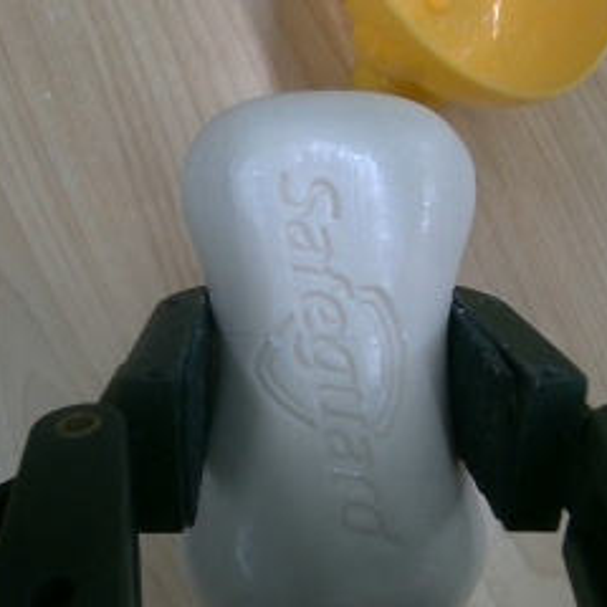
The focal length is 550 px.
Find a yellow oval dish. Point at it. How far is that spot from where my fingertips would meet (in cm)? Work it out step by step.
Where the fingertips would meet: pixel (325, 335), depth ≈ 11.2 cm
Yellow oval dish: pixel (494, 41), depth ≈ 13.8 cm
Forward = object depth - fingertip depth = 13.8 - 11.2 = 2.6 cm
Right of the fingertips ≈ 4.5 cm
Down from the fingertips ≈ -7.3 cm
Total distance = √(forward² + right² + down²) = √(2.6² + 4.5² + (-7.3)²) = 9.0 cm
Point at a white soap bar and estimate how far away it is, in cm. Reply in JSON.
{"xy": [330, 173], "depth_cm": 8.2}
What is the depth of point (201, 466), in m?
0.083
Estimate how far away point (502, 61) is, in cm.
13.4
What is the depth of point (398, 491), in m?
0.082
